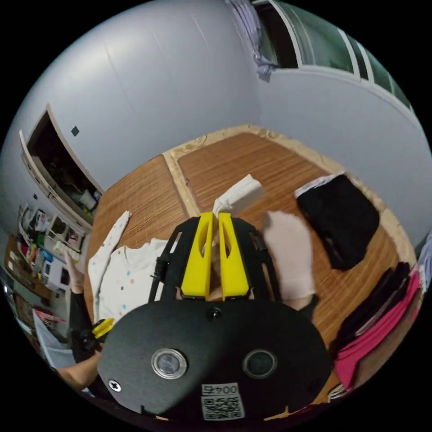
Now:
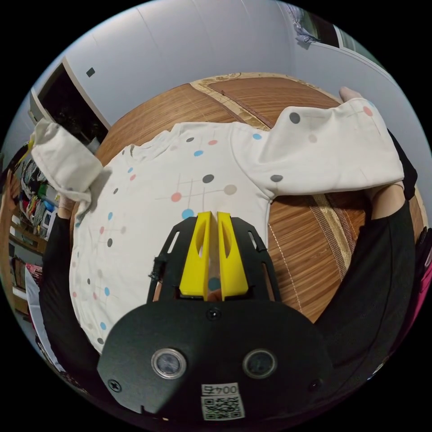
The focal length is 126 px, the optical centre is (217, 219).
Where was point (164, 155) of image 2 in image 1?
[149, 268]
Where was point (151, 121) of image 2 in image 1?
[133, 214]
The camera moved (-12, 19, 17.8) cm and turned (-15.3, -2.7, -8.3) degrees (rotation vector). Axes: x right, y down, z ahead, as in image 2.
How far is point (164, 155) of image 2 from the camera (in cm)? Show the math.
Same point in image 1: (149, 268)
Lens distortion: too large to triangulate
Depth by eye ≈ 27.7 cm
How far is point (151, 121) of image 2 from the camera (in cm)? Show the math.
Same point in image 1: (133, 214)
Lens distortion: too large to triangulate
Depth by eye ≈ 43.0 cm
